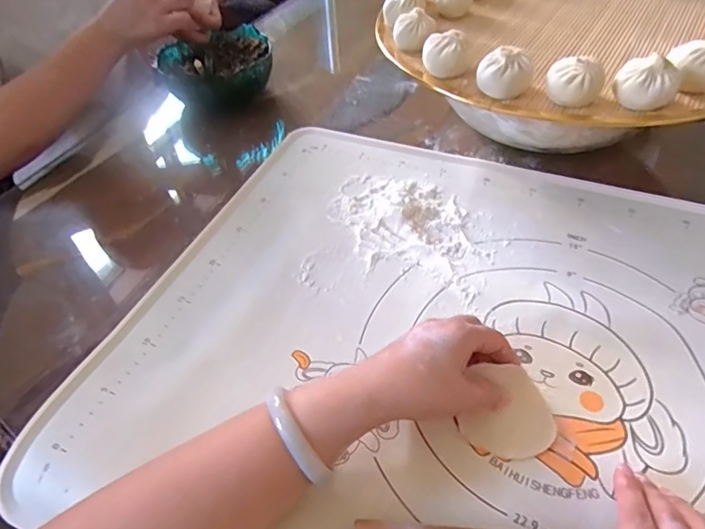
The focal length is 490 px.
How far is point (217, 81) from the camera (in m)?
0.646
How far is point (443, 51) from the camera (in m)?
0.440
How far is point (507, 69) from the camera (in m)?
0.415
